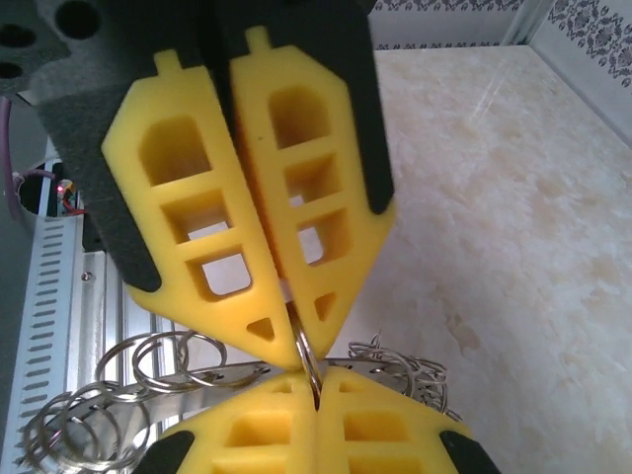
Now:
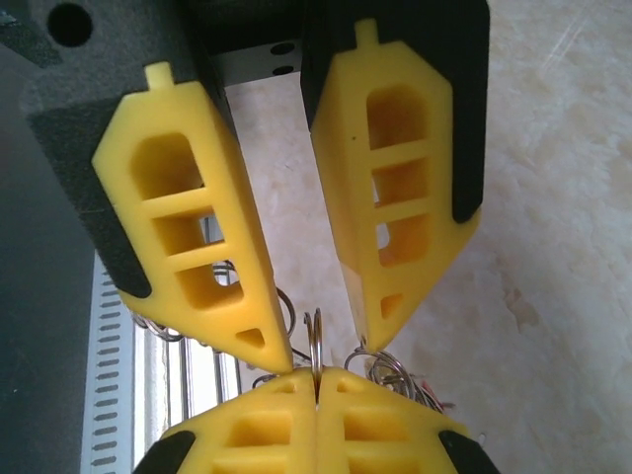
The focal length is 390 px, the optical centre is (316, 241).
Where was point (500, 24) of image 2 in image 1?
[428, 79]
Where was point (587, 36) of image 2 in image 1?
[502, 91]
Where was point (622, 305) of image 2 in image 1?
[552, 325]
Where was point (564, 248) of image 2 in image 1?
[497, 274]
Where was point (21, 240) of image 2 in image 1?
out of view
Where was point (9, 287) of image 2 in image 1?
out of view
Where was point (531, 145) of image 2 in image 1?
[462, 183]
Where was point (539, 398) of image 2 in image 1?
[485, 419]
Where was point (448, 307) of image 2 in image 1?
[394, 335]
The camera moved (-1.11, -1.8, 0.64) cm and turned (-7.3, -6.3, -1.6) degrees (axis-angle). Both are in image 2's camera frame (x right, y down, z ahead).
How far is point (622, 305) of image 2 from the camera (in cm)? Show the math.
Same point in image 1: (552, 325)
Lens distortion: small
Without the rotation = (552, 325) rotated by (7.3, 6.3, 1.6) degrees = (607, 286)
Parallax in y = 286 - 305 = -19 px
Pixels from centre = 286 - 241 = 45 px
Depth = (focal length · move down - pixels from centre · move ahead) / parallax = (390 · (-1.8) - 45 · 0.64) / (-19) = (-702 - 28.8) / (-19) = -730.8 / (-19) = 38.5 cm
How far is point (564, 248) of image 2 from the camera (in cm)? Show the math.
Same point in image 1: (497, 274)
Lens distortion: small
Without the rotation = (497, 274) rotated by (7.3, 6.3, 1.6) degrees = (551, 231)
Parallax in y = 231 - 248 = -17 px
Pixels from centre = 231 - 241 = -10 px
Depth = (focal length · move down - pixels from centre · move ahead) / parallax = (390 · (-1.8) - (-10) · 0.64) / (-17) = (-702 - (-6.4)) / (-17) = -695.6 / (-17) = 40.9 cm
